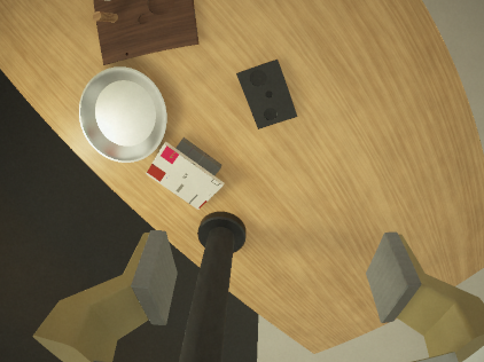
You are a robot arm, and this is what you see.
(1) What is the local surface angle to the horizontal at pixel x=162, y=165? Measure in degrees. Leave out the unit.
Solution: 17
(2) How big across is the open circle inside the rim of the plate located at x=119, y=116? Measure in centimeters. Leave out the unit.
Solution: 15
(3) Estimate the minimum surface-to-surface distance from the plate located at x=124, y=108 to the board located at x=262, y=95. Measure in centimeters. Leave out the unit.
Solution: 11
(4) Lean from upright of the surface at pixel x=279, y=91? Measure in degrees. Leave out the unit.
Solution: 89
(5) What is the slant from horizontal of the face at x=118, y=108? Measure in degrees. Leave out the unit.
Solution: 0
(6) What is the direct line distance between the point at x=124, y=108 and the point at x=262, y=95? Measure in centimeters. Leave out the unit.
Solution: 22
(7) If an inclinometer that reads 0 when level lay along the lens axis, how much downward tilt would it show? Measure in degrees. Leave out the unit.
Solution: 63
